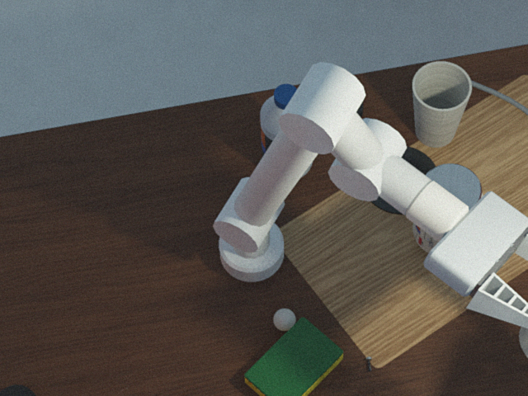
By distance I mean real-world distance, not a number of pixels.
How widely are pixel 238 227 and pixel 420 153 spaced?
0.322 meters

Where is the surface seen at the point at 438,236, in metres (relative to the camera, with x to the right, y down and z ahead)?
(0.187, 0.041, 1.496)

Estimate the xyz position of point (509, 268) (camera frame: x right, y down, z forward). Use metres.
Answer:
(0.311, 0.089, 1.765)

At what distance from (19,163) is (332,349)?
497 mm

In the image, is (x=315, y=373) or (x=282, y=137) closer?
(x=282, y=137)

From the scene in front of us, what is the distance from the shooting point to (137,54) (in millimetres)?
2920

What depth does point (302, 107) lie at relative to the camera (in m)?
1.355

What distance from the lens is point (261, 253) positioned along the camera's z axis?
1738 millimetres

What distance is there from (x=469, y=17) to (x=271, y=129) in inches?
51.55

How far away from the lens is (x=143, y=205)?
1823 mm

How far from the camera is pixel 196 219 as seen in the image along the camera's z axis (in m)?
1.811

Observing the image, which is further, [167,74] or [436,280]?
[167,74]

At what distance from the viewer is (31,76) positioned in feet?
9.518

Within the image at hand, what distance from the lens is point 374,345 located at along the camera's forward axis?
1720 mm

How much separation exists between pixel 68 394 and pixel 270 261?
297 millimetres

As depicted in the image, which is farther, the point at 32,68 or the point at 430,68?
the point at 32,68

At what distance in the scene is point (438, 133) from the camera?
5.940 ft
